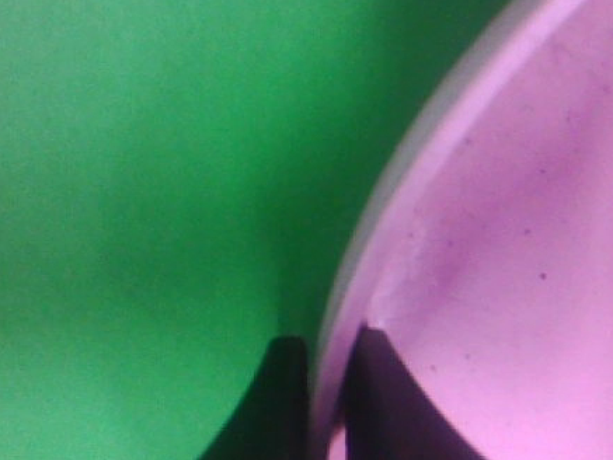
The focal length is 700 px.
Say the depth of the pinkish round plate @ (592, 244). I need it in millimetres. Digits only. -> 123
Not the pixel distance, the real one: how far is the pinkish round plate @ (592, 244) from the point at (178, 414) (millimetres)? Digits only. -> 81
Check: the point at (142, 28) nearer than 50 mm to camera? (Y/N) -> N
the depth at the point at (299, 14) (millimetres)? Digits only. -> 109
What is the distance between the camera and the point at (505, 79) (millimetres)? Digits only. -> 107
